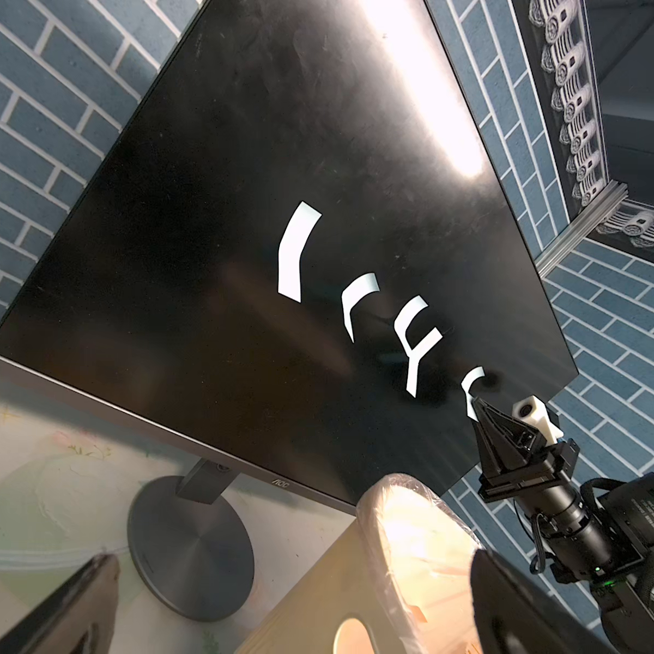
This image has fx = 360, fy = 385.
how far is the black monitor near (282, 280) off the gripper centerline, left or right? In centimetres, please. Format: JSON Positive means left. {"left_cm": 1.0}
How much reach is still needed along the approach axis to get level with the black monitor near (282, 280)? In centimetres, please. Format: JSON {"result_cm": 22.5}
